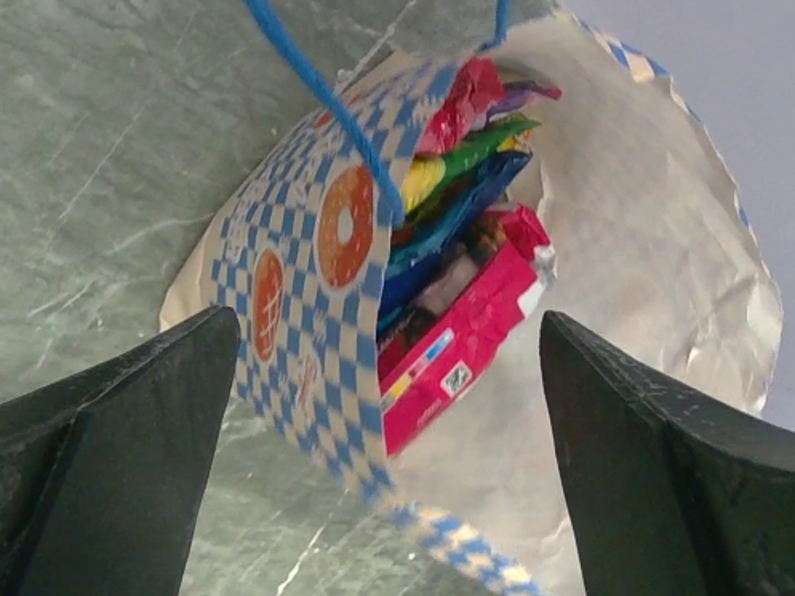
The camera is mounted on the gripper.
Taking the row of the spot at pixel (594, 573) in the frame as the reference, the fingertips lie above it.
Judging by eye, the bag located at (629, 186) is 0.386 m from the camera.
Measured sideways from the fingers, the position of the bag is 0.130 m right.
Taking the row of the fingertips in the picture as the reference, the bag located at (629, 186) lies above it.
